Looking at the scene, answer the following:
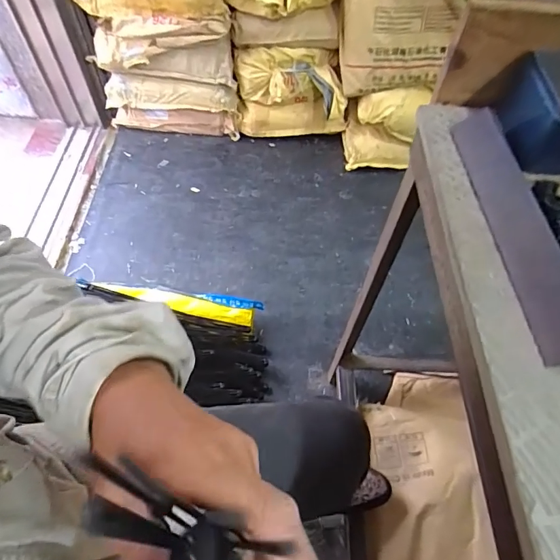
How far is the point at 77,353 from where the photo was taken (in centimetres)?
20.9

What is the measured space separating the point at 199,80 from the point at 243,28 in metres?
0.229

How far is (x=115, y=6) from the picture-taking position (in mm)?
1304

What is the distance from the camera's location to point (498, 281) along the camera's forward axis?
0.992 feet

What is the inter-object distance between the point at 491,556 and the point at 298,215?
105.9 centimetres

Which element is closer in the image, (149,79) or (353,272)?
(353,272)

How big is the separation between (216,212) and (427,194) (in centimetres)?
109.1

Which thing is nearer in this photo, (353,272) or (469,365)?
(469,365)

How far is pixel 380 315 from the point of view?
48.31 inches

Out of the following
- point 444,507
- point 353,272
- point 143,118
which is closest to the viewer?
point 444,507

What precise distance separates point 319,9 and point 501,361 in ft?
4.654

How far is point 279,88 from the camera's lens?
1398mm

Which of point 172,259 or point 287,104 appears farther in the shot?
point 287,104

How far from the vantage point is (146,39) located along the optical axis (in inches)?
52.52

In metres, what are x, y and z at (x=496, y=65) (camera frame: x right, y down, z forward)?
(0.207, -0.205, 0.390)

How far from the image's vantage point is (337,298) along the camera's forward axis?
1.267m

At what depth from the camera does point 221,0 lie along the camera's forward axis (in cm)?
127.6

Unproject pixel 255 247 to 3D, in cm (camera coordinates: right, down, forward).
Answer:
(-8.0, -11.0, 135.7)

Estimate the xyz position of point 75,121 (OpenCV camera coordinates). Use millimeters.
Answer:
(-838, -646, 1669)

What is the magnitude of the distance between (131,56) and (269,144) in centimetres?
56.5

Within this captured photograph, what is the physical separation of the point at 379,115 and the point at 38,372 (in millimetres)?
1439

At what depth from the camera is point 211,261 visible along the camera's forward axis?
132.0 cm

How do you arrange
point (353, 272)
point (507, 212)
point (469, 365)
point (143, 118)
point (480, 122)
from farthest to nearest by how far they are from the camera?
point (143, 118) → point (353, 272) → point (480, 122) → point (507, 212) → point (469, 365)
